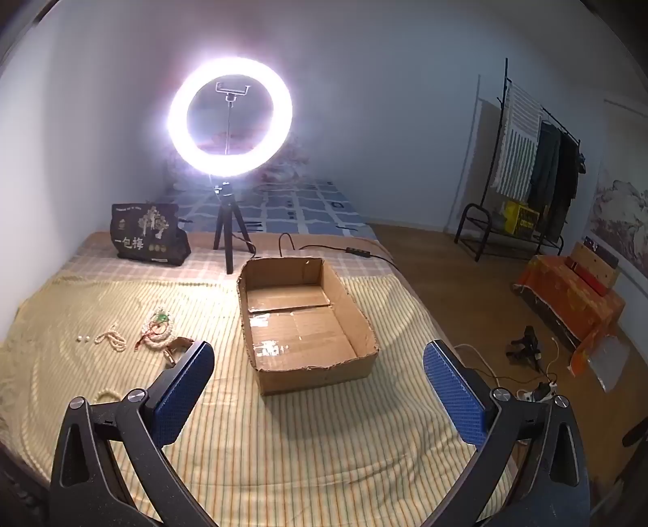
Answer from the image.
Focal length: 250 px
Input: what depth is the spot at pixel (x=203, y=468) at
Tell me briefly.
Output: The depth of the spot at pixel (x=203, y=468) is 19 cm.
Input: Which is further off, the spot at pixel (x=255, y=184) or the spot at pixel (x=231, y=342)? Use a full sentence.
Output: Ranking the spot at pixel (x=255, y=184) and the spot at pixel (x=231, y=342) by depth, the farther comes out as the spot at pixel (x=255, y=184).
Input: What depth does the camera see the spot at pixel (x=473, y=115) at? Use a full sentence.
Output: From the look of it, the spot at pixel (x=473, y=115) is 152 cm from the camera.
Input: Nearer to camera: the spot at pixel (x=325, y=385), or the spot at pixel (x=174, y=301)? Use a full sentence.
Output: Comparing the spot at pixel (x=325, y=385) with the spot at pixel (x=174, y=301), the nearer to the camera is the spot at pixel (x=325, y=385).
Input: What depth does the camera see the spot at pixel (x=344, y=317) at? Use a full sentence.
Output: The camera is separated from the spot at pixel (x=344, y=317) by 42 cm.
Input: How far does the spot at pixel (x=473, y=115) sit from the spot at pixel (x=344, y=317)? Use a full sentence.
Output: The vector from the spot at pixel (x=344, y=317) to the spot at pixel (x=473, y=115) has a length of 218 cm.
